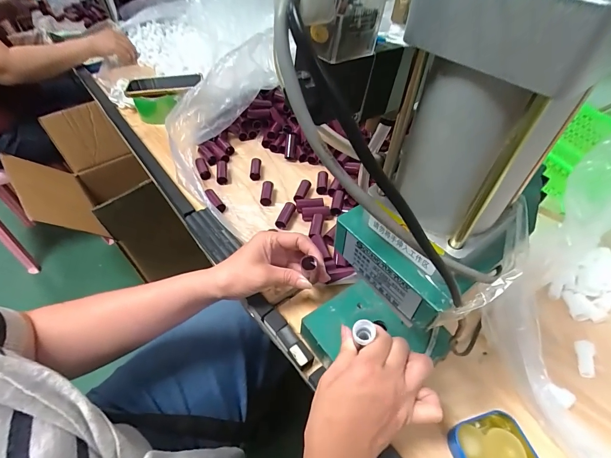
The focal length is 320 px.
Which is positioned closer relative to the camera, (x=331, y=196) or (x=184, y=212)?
(x=184, y=212)

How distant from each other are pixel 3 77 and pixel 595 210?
1.190 metres

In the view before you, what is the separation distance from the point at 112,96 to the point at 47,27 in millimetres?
719

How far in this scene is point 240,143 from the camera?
2.211ft

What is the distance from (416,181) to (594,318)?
41.4 cm

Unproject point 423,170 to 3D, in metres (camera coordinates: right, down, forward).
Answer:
(0.068, -0.034, 0.183)

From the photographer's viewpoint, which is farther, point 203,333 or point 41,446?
point 203,333

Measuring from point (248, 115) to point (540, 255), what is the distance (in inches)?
21.70

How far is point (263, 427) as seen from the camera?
0.693 meters

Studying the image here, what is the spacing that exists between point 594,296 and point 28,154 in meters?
1.367

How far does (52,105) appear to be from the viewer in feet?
3.322

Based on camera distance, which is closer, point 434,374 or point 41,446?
point 41,446

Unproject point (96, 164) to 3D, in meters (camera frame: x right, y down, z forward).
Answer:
(-0.636, -0.198, 0.963)

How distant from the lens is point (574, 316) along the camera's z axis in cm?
41.8

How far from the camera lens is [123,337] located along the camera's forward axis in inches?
14.67

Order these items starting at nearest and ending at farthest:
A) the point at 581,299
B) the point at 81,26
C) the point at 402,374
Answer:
the point at 402,374
the point at 581,299
the point at 81,26

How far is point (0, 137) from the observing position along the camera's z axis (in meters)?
0.860

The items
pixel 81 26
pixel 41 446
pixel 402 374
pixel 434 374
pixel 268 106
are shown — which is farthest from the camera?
pixel 81 26

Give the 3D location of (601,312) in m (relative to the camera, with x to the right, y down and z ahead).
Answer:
(0.392, 0.111, 0.420)

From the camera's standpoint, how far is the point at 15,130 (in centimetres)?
90.0

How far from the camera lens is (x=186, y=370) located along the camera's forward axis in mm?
470

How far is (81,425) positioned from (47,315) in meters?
0.186

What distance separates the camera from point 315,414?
269 millimetres
